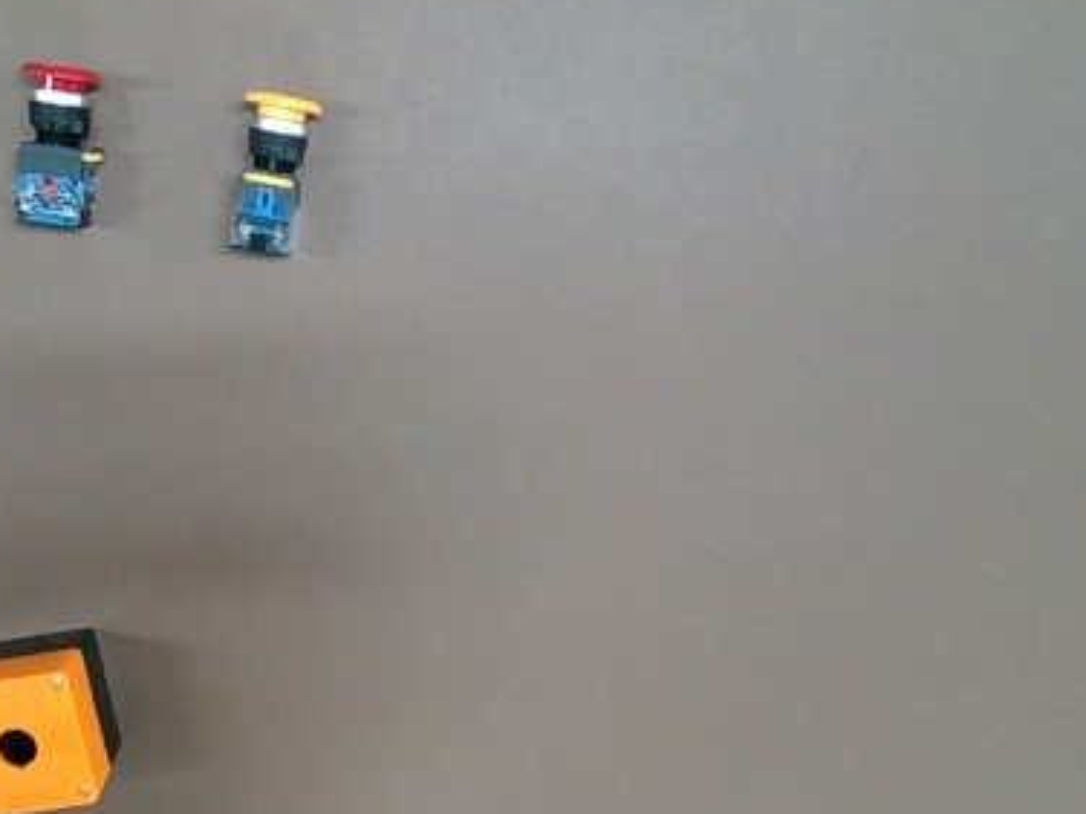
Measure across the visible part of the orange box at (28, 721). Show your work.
Actual size ≈ 9.6 cm
Endpoints: (8, 641), (50, 809)
Size in pixels = √((50 - 8)² + (809 - 641)²) = 173 px
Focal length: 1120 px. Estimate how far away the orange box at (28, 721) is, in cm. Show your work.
Depth = focal length · actual size / size in pixels = 1120 · 9.6 / 173 = 62.2 cm
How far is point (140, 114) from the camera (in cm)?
57.5
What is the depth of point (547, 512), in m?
0.631
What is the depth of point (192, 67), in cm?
57.0
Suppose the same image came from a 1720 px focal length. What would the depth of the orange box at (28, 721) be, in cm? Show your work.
Depth = focal length · actual size / size in pixels = 1720 · 9.6 / 173 = 95.4 cm
